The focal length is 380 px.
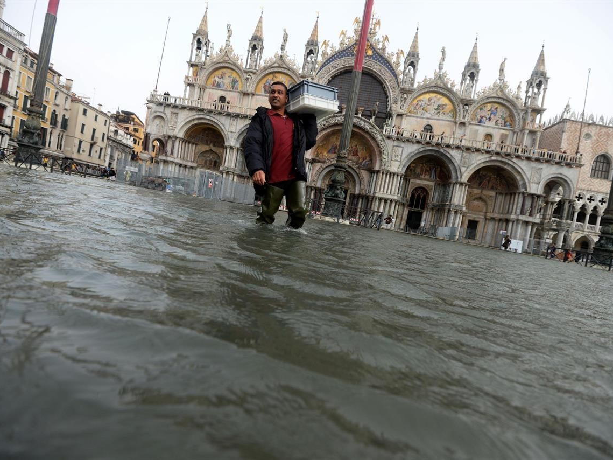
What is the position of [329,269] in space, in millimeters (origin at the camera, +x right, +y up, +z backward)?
(149, -261, -2482)

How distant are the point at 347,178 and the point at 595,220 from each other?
2318cm

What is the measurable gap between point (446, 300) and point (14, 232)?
2.29m

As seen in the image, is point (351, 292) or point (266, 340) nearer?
point (266, 340)

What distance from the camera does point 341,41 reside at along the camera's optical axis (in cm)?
2551

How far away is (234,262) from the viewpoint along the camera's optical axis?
2121 mm

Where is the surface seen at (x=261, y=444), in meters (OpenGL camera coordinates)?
(-0.07, -0.34, -0.60)

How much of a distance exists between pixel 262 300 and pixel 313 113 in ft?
12.0

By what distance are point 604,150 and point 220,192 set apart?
32.6 m

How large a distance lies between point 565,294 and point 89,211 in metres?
4.34

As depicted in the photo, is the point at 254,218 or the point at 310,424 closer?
the point at 310,424

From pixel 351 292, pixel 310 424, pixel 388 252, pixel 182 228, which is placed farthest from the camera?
pixel 388 252

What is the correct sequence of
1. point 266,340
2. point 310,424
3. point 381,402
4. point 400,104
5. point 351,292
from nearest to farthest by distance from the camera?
point 310,424 → point 381,402 → point 266,340 → point 351,292 → point 400,104

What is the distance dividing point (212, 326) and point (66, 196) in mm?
4293

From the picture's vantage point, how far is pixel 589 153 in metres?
32.2

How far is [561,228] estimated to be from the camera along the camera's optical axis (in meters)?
24.4

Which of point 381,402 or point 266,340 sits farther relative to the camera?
point 266,340

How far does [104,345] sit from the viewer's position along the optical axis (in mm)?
858

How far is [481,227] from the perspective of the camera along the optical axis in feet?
83.1

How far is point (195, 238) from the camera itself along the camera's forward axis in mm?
2868

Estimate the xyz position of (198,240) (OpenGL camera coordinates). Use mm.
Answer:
(-799, -78, -2804)

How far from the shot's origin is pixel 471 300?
7.45 ft

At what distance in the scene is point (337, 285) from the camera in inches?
78.9
